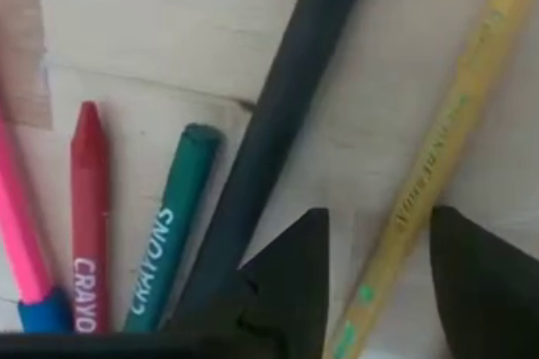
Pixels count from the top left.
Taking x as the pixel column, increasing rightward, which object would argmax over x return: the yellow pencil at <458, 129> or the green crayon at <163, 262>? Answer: the yellow pencil
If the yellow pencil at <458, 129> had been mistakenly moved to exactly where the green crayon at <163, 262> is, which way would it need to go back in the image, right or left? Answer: right
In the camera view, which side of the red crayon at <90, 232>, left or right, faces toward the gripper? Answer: right
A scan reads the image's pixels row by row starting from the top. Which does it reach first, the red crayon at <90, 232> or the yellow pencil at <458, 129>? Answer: the yellow pencil
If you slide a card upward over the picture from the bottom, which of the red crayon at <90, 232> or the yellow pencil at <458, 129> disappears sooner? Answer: the red crayon
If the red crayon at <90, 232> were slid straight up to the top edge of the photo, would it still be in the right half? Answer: no
